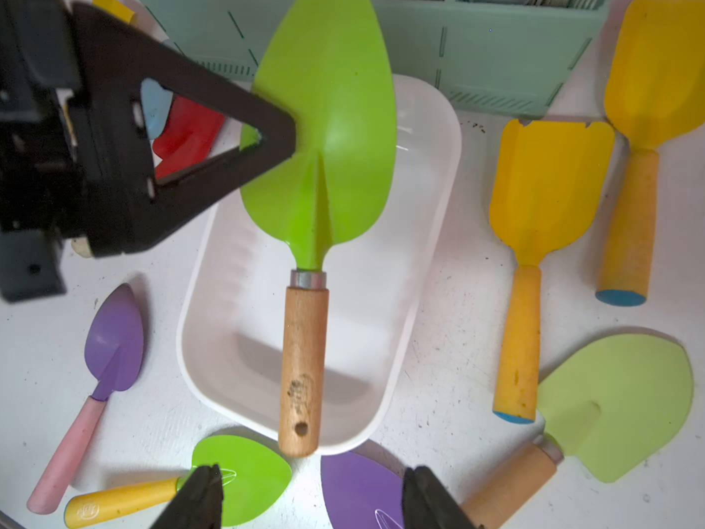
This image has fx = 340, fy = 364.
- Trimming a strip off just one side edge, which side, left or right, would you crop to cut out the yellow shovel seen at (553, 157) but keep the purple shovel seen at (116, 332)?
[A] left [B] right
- [B]
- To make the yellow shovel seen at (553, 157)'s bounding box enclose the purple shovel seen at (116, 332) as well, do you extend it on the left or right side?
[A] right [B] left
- [B]
